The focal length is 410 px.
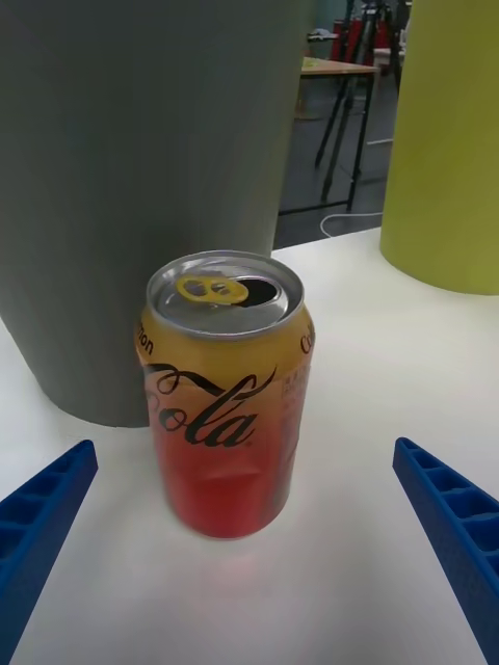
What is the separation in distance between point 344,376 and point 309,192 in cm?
253.0

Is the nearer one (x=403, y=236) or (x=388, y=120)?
(x=403, y=236)

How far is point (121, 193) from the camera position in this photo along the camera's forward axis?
0.149 meters

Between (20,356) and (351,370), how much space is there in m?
0.237

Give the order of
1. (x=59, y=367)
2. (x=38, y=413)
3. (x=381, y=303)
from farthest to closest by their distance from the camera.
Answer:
(x=381, y=303) → (x=38, y=413) → (x=59, y=367)

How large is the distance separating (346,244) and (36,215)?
14.02 inches

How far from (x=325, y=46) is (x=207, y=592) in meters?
4.198

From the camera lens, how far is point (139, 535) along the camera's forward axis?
193mm

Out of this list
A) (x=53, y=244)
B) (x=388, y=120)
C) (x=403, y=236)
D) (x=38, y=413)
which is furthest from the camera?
(x=388, y=120)

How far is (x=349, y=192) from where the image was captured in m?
2.569

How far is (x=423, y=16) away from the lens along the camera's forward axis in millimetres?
288

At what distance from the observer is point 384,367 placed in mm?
293

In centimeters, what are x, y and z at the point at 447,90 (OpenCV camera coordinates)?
(14.4, -17.6, 29.1)

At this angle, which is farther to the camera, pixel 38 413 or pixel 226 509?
pixel 38 413

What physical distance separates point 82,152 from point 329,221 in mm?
2358

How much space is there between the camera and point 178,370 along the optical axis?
12.8cm

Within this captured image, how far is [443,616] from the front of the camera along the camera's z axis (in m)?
0.170

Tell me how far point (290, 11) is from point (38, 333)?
177 millimetres

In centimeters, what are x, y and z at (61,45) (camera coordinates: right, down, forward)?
(-5.3, -8.2, 11.5)

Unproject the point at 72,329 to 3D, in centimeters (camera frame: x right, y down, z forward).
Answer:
(-8.4, -0.2, 19.4)

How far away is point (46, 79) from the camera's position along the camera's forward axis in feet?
0.394

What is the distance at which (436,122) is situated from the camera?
0.309 m

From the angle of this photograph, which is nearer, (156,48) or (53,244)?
(156,48)
